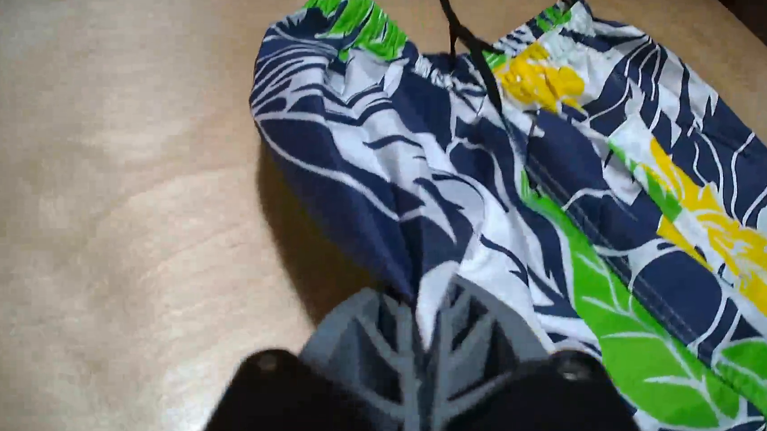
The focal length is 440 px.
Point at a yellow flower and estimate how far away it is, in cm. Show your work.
Pixel: (534, 80)
Endpoints: (511, 59), (571, 105)
Size in the image = sqrt((571 - 511)**2 + (105 - 59)**2) = 76 px
True size ~ 5.7 cm
Distance = focal length * true size / size in the image = 440 * 5.7 / 76 = 33.0 cm
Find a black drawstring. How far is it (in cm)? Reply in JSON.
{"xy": [458, 31], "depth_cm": 36.4}
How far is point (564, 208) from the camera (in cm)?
26.6
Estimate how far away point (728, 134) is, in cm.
35.5
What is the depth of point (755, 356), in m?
0.22
